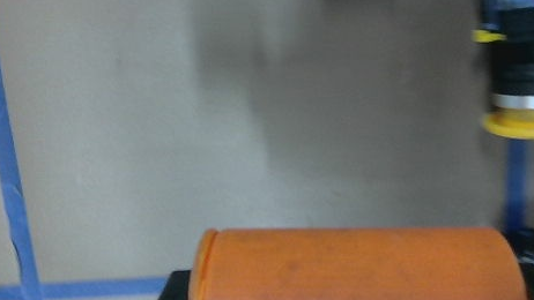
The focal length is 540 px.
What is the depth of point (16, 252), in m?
0.260
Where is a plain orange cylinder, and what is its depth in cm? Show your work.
Pixel: (402, 295)
Edge pixels: (190, 296), (526, 296)
Size in pixels = 526 - 190 = 336 px
Real size ≈ 7.8 cm
Depth = focal length × real size / size in pixels = 540 × 7.8 / 336 = 12.5 cm
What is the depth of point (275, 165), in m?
0.251
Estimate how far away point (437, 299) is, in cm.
12.1
